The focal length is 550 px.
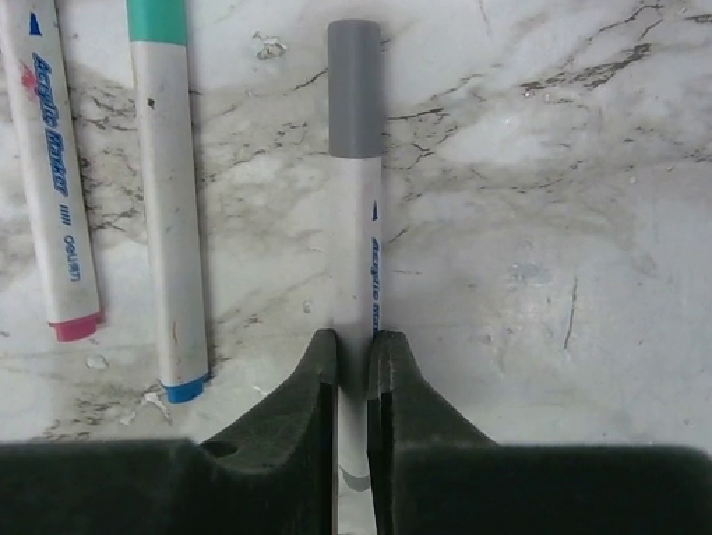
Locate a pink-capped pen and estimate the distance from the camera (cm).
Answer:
(46, 145), 13.9 cm

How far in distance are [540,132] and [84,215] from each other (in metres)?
0.12

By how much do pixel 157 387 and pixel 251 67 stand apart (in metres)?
0.10

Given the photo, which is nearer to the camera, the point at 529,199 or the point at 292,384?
the point at 292,384

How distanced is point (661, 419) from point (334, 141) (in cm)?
11.8

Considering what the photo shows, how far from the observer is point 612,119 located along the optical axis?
0.13 meters

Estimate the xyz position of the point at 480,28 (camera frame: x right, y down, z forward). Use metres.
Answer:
(0.030, -0.056, 0.128)

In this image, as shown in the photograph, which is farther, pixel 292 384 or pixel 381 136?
pixel 381 136

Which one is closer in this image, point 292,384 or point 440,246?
point 292,384

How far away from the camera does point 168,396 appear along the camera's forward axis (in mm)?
153

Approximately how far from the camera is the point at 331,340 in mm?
135

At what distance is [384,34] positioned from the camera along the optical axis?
131mm

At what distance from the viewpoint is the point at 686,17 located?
0.12 meters

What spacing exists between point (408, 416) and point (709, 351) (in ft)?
0.34

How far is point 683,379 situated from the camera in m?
0.15

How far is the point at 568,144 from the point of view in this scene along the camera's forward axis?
133mm

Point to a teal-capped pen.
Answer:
(168, 201)

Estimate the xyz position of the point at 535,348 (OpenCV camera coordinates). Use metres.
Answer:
(0.049, 0.022, 0.148)

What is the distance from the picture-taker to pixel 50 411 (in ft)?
0.56
